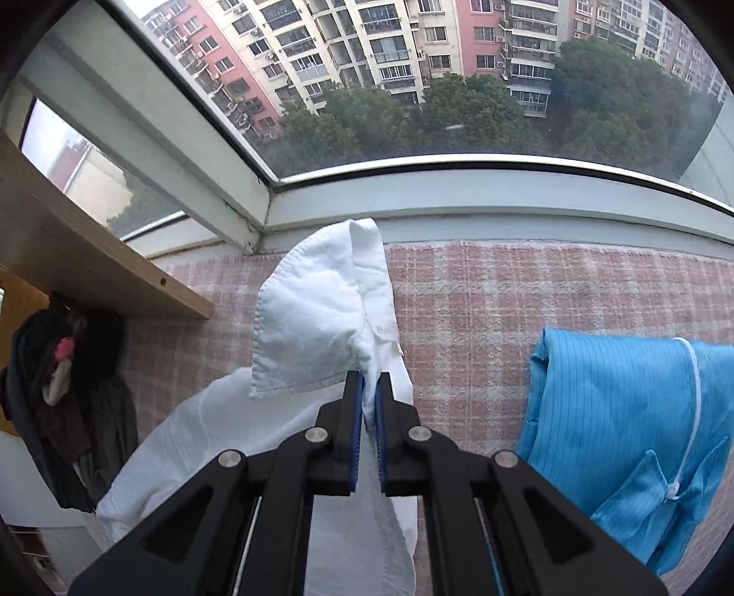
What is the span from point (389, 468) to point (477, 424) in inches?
6.41

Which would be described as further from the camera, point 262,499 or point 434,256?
point 434,256

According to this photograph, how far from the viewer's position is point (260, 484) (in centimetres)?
6.1

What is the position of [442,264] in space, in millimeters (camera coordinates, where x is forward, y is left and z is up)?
(245, -69, 37)

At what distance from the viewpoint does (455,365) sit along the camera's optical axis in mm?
220

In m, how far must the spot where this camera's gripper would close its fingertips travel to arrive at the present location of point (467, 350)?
0.123

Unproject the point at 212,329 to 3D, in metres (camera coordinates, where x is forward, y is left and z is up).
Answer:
(0.310, 0.188, -0.029)

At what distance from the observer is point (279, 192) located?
29.3 cm

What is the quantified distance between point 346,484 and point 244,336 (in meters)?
0.269

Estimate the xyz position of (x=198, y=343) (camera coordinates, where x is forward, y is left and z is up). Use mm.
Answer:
(310, 210, -47)

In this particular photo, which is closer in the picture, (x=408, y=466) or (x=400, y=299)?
(x=408, y=466)

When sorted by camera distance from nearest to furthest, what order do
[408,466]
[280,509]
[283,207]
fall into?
[280,509] → [408,466] → [283,207]

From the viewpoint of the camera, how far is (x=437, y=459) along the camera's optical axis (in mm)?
67

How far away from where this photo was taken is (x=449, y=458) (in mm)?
67

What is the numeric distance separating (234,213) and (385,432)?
266 millimetres

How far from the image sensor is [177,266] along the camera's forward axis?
345 mm

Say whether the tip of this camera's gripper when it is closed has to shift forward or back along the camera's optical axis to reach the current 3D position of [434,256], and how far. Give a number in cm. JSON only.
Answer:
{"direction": "forward", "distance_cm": 11.9}

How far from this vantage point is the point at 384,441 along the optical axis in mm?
81

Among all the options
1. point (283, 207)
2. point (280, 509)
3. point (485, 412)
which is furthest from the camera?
point (283, 207)

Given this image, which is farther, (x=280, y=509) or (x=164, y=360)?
(x=164, y=360)

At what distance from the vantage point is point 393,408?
97mm

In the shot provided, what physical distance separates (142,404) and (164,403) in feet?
0.185

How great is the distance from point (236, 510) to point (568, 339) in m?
0.205

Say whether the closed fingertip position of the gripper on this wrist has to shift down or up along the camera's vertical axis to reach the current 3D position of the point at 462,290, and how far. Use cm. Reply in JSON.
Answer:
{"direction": "up", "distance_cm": 5.0}

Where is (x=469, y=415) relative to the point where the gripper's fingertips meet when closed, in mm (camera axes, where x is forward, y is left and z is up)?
(76, -82, -51)

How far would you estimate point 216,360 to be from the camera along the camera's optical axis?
299mm
